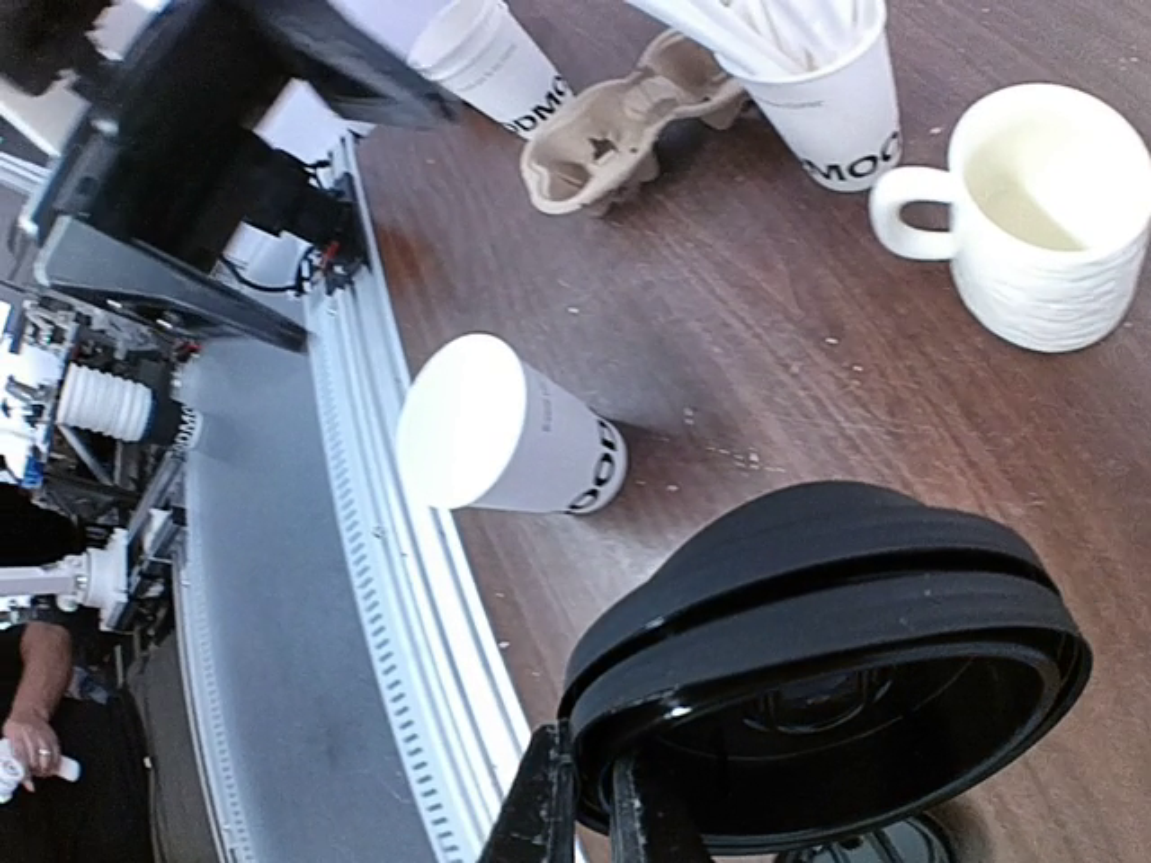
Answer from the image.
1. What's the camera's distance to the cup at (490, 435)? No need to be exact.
~274 mm.
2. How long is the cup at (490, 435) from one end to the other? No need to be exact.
~119 mm.
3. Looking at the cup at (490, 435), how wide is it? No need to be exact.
~74 mm.
